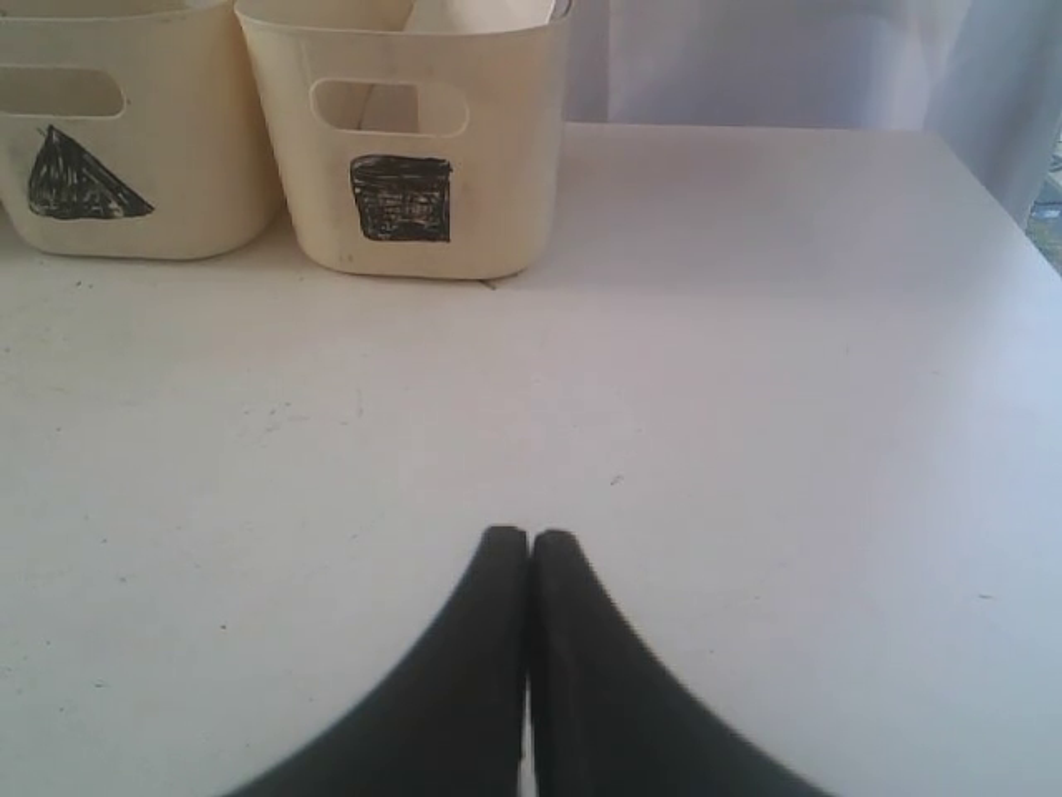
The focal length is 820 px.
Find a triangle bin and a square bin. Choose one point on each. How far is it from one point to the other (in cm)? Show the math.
Triangle bin: pixel (116, 150), depth: about 45.4 cm
Square bin: pixel (407, 150), depth: about 42.9 cm
Difference in the image plane: about 16.3 cm
Depth difference = 45.4 - 42.9 = 2.5 cm
Distance = sqrt(difference in the image plane^2 + depth difference^2) = sqrt(16.3^2 + 2.5^2) = 16.5 cm
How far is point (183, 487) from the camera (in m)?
0.35
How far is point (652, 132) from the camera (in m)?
0.68
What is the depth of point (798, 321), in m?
0.44
